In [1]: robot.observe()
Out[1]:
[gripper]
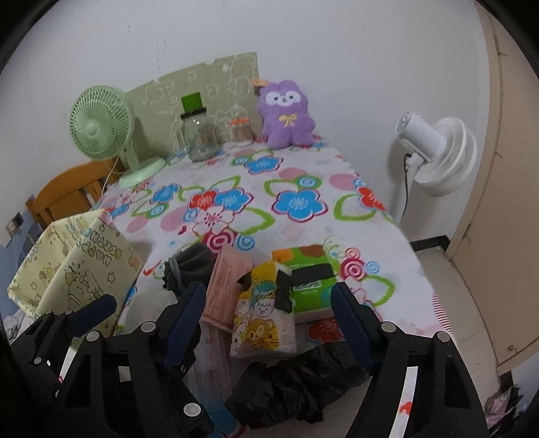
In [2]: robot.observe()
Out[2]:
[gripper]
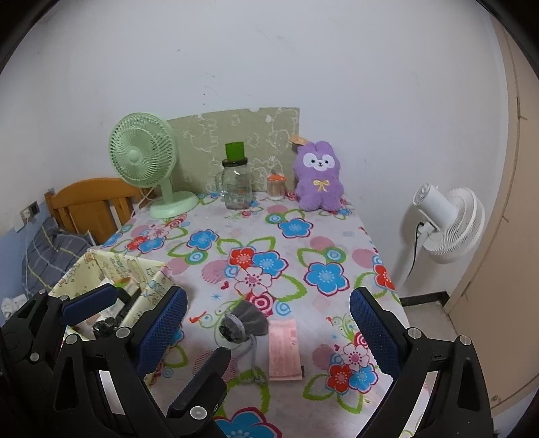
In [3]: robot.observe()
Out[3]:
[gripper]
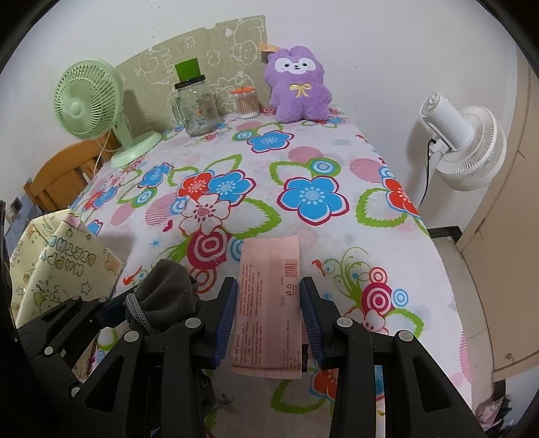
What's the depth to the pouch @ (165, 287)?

roughly 113 millimeters

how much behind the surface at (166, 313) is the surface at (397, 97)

roughly 329 millimeters

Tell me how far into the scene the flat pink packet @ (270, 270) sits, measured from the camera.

roughly 126 millimeters

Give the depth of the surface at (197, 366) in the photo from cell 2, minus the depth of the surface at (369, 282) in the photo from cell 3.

61 millimeters

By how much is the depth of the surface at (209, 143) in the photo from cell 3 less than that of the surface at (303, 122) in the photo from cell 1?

76 millimeters

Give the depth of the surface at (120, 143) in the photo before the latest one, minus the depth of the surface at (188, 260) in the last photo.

209 millimeters

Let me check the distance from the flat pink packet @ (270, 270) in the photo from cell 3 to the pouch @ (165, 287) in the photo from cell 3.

roughly 66 millimeters

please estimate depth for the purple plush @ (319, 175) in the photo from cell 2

roughly 538 millimeters

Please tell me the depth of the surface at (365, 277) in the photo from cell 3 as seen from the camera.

roughly 159 millimeters

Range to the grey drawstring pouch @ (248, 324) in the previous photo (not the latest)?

roughly 243 millimeters

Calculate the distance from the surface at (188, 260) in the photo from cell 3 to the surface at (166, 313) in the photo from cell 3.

roughly 96 millimeters

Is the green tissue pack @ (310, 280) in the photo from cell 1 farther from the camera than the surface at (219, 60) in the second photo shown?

no

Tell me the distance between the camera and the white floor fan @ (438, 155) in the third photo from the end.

roughly 428 millimeters

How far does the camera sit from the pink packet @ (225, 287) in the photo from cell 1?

roughly 180 millimeters

